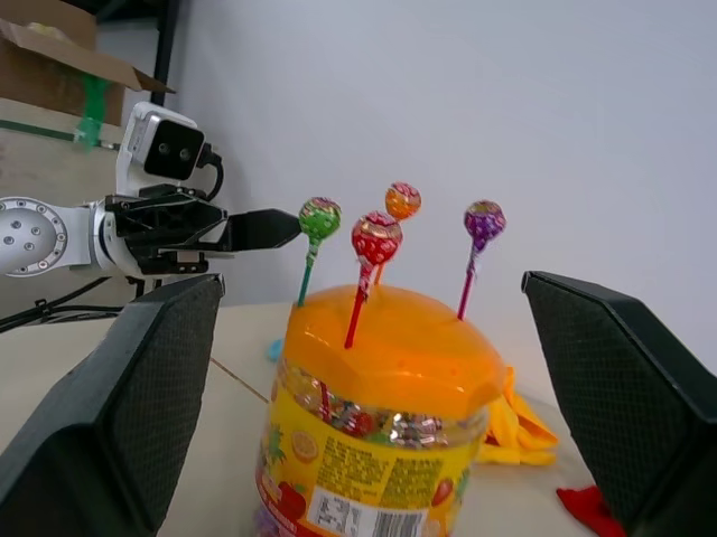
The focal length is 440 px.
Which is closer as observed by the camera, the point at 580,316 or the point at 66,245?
the point at 580,316

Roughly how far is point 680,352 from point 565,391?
0.024m

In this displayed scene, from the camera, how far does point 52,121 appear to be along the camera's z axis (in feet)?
2.980

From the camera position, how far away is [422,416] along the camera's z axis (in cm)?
22.6

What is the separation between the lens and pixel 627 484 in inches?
2.61

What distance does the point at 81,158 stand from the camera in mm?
959

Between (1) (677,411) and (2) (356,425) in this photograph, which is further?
(2) (356,425)

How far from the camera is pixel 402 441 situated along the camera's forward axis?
0.745ft

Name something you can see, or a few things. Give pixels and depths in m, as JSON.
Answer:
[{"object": "jar", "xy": [374, 448], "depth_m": 0.227}]

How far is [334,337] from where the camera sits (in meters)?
0.248

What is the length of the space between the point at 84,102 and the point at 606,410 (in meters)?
1.153

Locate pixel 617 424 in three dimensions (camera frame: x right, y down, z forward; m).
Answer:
(0.042, 0.025, 0.068)

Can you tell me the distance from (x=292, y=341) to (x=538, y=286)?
7.20 inches

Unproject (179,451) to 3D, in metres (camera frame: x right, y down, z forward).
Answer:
(-0.030, 0.032, 0.077)

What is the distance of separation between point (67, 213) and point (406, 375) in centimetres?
26.9

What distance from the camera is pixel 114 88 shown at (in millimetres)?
1013

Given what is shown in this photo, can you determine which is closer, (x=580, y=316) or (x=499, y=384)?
(x=580, y=316)

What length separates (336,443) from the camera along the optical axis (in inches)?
9.06
